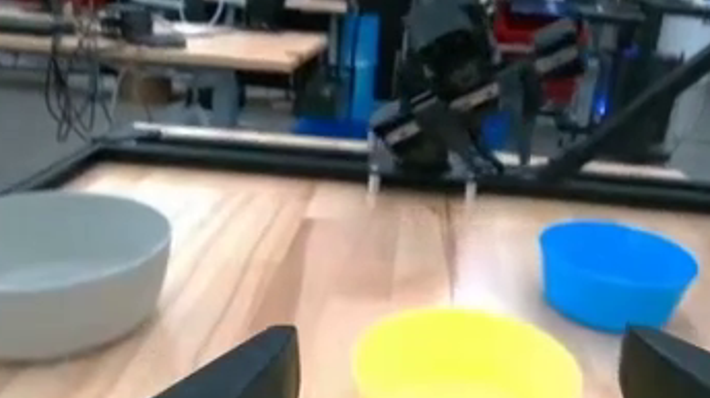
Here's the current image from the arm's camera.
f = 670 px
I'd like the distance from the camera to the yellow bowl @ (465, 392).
15.7 inches.

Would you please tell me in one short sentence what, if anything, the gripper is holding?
The gripper doesn't appear to be holding anything, as its fingers are spread apart.

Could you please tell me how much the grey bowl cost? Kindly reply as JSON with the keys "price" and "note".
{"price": null, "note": "The price can't be determined from the photo."}

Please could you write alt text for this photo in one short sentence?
Bowls on a wooden tabletop in front of a robot arm, seen from between two dark gripper fingers.

